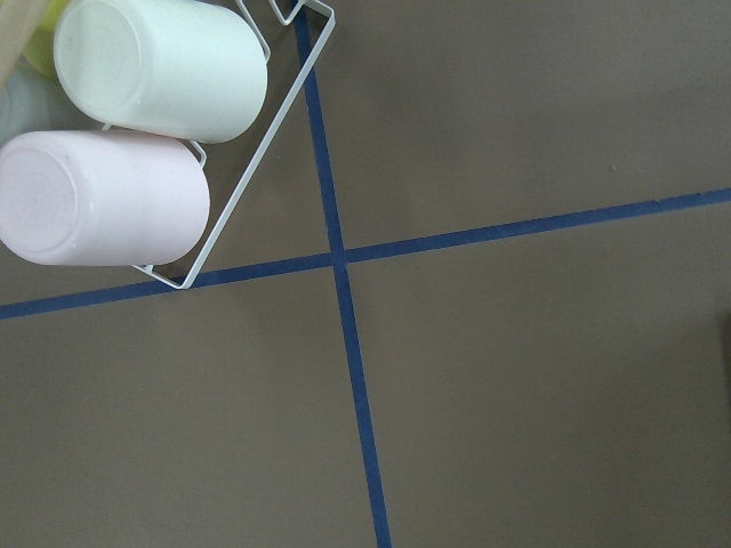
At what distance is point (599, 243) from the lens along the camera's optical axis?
381mm

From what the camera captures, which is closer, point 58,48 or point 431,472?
point 58,48

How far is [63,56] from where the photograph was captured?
236 mm

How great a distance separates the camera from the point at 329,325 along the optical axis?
0.380 meters

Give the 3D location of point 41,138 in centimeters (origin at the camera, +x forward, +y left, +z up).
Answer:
(22.3, 13.7, 5.8)

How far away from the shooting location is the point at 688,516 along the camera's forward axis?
0.373 metres

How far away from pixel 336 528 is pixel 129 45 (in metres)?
0.324

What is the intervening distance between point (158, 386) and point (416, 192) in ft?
0.759

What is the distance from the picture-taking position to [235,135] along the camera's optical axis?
306mm

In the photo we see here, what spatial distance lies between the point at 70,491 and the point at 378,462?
22.1cm

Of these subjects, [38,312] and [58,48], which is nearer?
[58,48]

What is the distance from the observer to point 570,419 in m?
0.377

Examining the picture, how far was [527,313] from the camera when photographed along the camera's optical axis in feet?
1.245

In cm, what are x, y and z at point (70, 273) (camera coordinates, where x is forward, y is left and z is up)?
(38.3, 21.4, 0.3)

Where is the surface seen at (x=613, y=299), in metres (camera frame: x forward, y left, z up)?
(0.379, -0.177, -0.016)

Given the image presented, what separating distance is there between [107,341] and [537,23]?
0.387 m

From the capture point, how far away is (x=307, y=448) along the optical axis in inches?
14.86

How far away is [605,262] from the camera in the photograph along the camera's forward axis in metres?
0.380

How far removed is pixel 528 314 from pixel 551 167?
108mm

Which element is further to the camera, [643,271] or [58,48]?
[643,271]

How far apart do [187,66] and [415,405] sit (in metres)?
0.259
